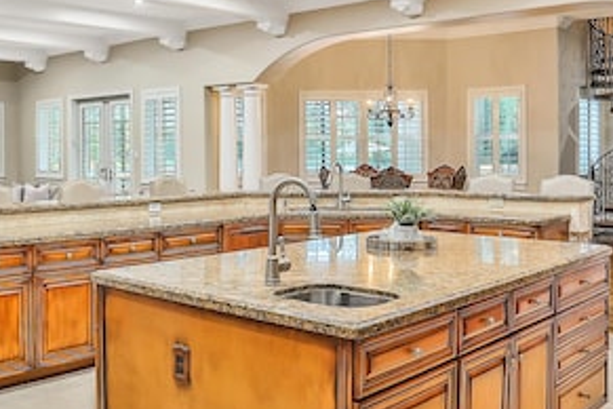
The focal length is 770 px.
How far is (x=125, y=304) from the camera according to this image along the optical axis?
9.53 feet

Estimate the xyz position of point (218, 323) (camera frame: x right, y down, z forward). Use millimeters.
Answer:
(-304, 399, 2598)

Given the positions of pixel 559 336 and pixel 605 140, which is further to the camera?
pixel 605 140

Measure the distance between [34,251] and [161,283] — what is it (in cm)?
180

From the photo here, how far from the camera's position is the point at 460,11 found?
25.3 ft

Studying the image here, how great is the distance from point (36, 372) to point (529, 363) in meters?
2.64

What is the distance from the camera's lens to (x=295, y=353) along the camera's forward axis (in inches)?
94.9

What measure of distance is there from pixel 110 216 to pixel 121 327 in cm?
247

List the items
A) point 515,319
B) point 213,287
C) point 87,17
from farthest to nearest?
point 87,17 → point 515,319 → point 213,287

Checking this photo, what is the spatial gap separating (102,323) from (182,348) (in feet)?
1.53

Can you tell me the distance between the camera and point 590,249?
4056 mm

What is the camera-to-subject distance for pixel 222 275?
2.98 m

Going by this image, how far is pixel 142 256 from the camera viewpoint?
4972 millimetres

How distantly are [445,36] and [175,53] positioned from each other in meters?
5.09

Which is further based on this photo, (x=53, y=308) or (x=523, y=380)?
(x=53, y=308)

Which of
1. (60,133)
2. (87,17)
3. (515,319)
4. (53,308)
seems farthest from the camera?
(60,133)

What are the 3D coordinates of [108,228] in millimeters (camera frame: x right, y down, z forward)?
(-1292, 163, 4880)

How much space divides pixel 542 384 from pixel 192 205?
10.9 ft

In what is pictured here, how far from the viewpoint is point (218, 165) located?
32.5 ft

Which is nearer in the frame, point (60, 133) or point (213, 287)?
point (213, 287)

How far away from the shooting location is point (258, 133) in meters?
9.74

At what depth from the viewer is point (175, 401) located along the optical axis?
2.76 m

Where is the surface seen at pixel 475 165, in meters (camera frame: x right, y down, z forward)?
(2.65, -0.66, 13.12)
